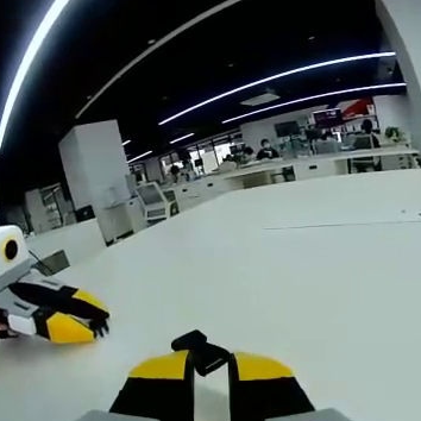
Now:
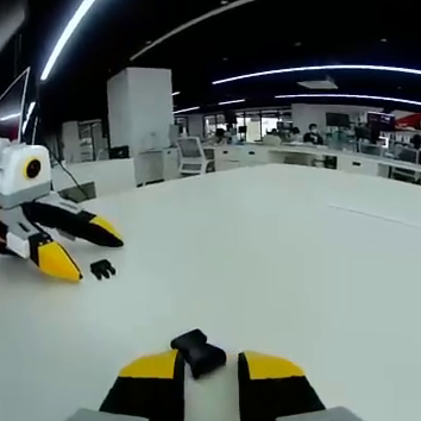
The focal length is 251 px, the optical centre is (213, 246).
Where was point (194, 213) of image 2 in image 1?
[148, 272]
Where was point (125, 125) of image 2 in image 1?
[84, 184]
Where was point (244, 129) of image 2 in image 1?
[200, 161]
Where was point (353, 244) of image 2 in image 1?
[310, 267]
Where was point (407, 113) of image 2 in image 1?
[351, 102]
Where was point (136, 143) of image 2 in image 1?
[98, 200]
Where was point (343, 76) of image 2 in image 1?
[282, 85]
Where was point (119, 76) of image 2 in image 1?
[68, 137]
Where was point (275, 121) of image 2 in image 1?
[228, 147]
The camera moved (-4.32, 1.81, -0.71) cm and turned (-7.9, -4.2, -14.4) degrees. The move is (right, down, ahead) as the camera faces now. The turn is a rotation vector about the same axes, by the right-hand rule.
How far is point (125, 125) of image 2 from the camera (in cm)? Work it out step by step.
In image 1: (84, 184)
Lens distortion: too large to triangulate
Depth by eye ≈ 418.2 cm
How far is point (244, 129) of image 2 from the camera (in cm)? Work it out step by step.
In image 1: (200, 161)
Lens distortion: too large to triangulate
Depth by eye ≈ 537.0 cm
